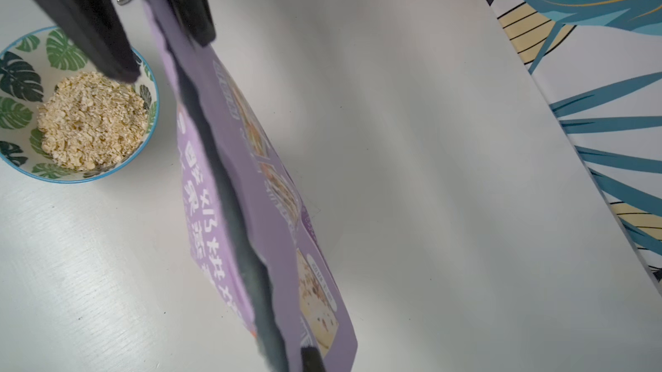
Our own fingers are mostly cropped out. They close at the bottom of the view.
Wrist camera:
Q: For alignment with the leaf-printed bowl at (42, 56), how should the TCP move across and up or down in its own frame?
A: It's 8.3 in to the left and 3.3 in up.
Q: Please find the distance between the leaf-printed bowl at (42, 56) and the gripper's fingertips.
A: Estimated at 11.6 in.
